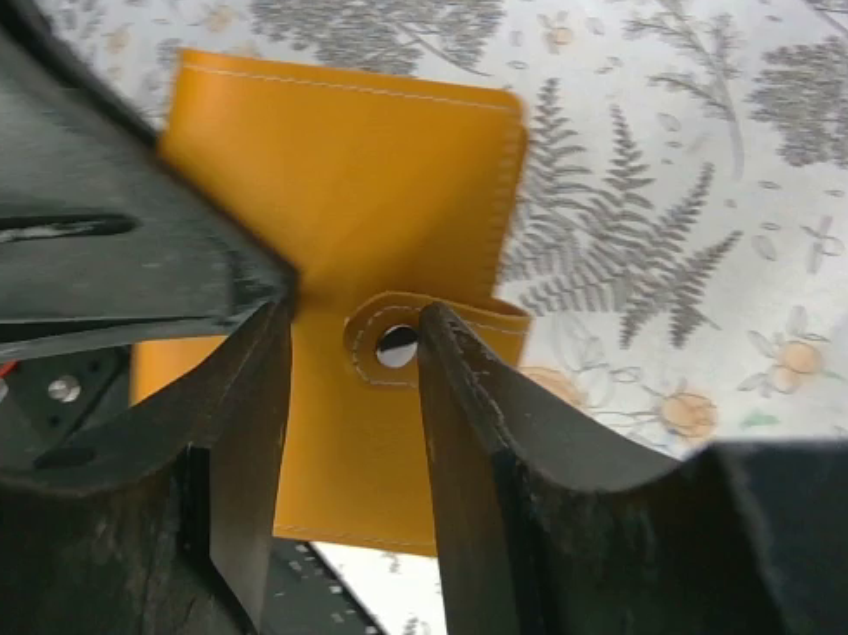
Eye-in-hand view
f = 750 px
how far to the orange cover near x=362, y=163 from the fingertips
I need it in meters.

Measured at the fingertips, my distance to the orange cover near x=362, y=163 is 0.031 m.

